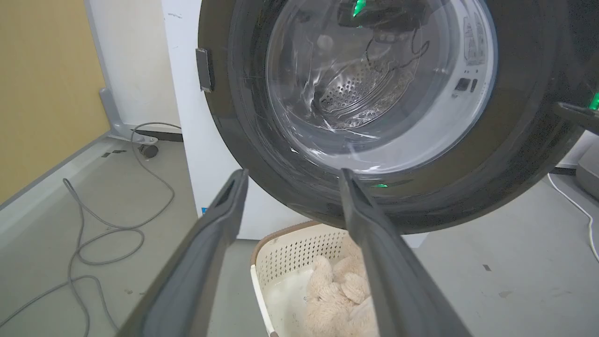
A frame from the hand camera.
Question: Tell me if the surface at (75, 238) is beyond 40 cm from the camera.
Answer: yep

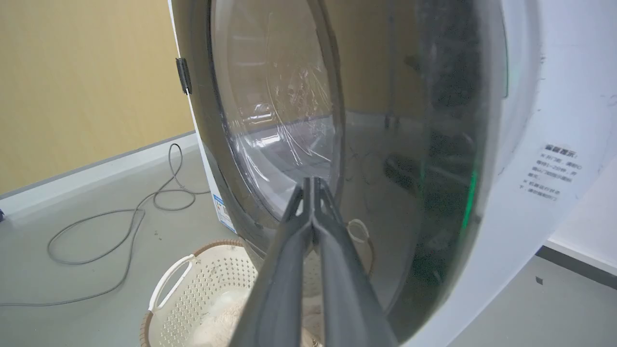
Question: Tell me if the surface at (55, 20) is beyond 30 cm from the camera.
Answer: yep

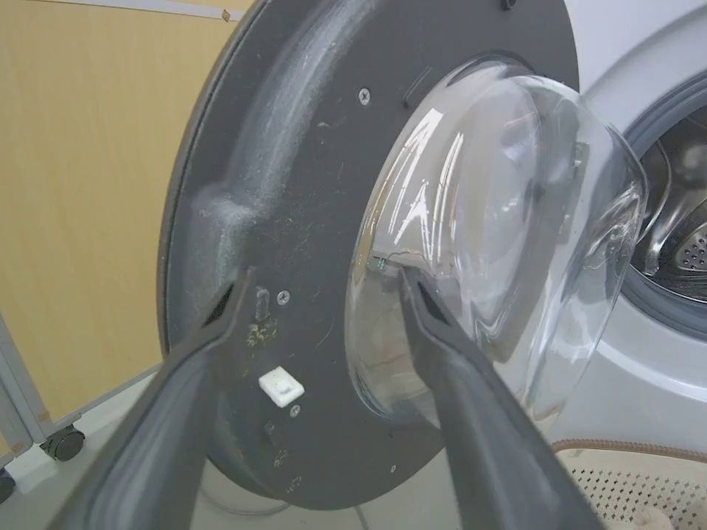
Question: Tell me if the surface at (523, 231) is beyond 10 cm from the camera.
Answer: yep

